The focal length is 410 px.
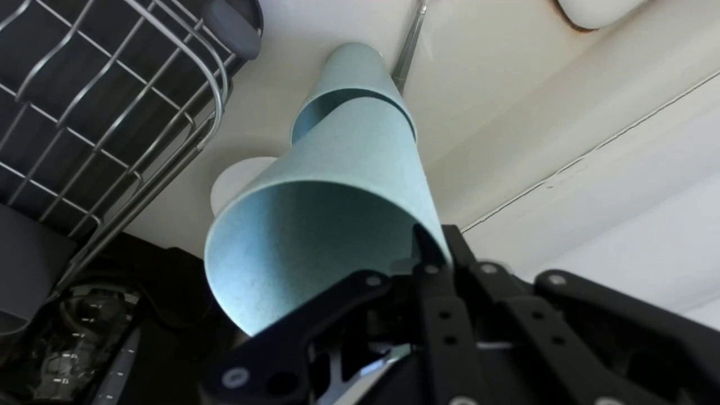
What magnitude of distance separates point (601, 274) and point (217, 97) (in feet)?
1.055

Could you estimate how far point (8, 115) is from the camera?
1.183 ft

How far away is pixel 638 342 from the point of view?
10.0 centimetres

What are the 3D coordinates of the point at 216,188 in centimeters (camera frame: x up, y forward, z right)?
(1.7, 43.4, -15.3)

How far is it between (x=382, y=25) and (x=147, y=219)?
1.175ft

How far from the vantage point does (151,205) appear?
0.487 meters

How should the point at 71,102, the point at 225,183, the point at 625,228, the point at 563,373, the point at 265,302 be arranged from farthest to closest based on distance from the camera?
1. the point at 225,183
2. the point at 71,102
3. the point at 625,228
4. the point at 265,302
5. the point at 563,373

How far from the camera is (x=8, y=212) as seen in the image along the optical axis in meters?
0.418

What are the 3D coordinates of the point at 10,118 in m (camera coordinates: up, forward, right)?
(0.076, 0.363, -0.308)

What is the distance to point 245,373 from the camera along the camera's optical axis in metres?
0.085

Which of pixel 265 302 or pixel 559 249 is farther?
pixel 559 249

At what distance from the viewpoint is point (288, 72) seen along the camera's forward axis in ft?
1.258

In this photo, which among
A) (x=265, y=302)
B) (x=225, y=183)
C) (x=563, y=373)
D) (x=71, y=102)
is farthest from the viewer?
(x=225, y=183)

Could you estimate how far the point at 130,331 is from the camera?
444 millimetres

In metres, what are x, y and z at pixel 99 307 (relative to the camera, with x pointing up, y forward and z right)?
(-0.123, 0.496, -0.314)

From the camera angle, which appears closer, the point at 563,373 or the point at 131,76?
the point at 563,373

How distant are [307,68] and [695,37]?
0.308 metres

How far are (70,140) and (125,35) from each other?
5.00 inches

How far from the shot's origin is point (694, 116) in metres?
0.309

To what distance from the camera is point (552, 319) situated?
9.6 cm

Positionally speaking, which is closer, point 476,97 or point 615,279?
point 615,279

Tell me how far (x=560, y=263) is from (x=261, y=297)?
11.13 inches

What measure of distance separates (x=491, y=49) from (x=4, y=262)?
491mm
